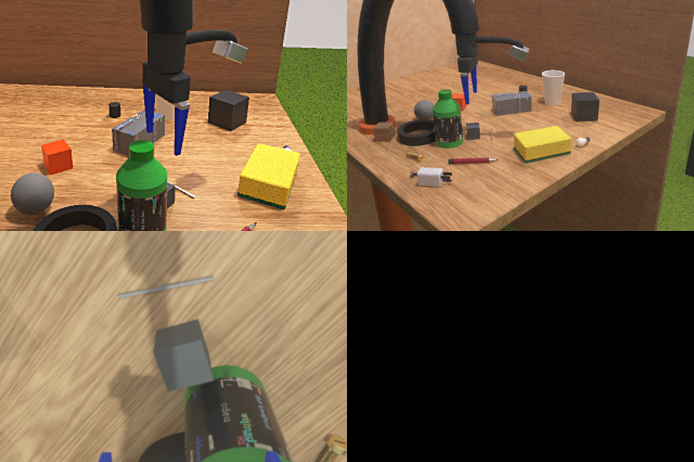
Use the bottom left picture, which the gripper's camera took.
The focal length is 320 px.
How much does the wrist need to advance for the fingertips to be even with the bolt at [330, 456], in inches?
It's 3.4 in.
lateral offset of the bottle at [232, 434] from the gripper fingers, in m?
0.026 m to the right, more or less.
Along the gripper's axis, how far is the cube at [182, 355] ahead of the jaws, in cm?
7.1 cm in the pointing direction.
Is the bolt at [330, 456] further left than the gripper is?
nope
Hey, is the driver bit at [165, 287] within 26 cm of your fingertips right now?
yep
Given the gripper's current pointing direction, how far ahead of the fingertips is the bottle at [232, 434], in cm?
Approx. 3.3 cm.
